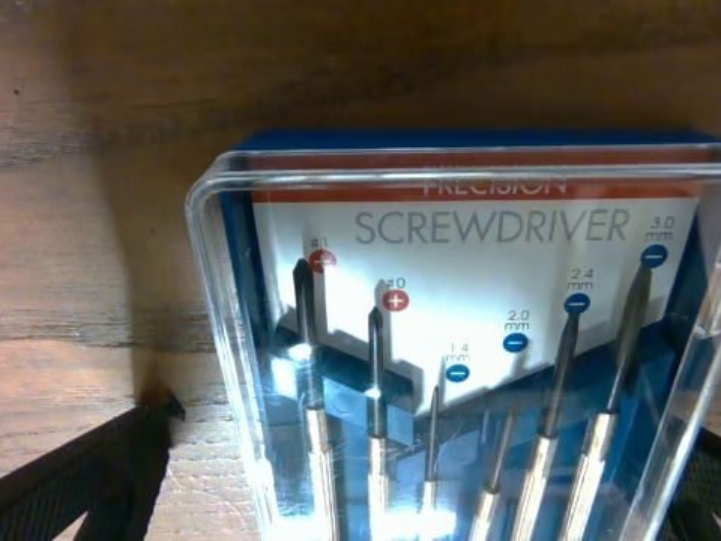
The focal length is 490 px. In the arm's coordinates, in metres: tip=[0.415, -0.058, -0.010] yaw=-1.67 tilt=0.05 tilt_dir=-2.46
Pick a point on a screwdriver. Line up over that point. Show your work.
Screwdriver: pixel (600, 435)
Going straight down, the gripper lands at: (392, 447)
Error right in the picture ~ 0.037 m
Error up in the picture ~ 0.008 m
Picture right, in the arm's axes = (cos(yaw), sin(yaw)) = (cos(-1.67), sin(-1.67)) = (-0.099, -0.995)
Picture up, in the arm's axes = (-sin(yaw), cos(yaw)) = (0.995, -0.099)
Move = error right * picture right + error up * picture up = 0.037 * (-0.099, -0.995) + 0.008 * (0.995, -0.099) = (0.004, -0.038) m
Goal = tip + move = (0.415, -0.058) + (0.004, -0.038) = (0.419, -0.096) m
Length of the move = sqrt(0.004**2 + (-0.038)**2) = 0.038 m
Lined up to begin with (within 0.02 m)? 0.038 >= 0.02, so no
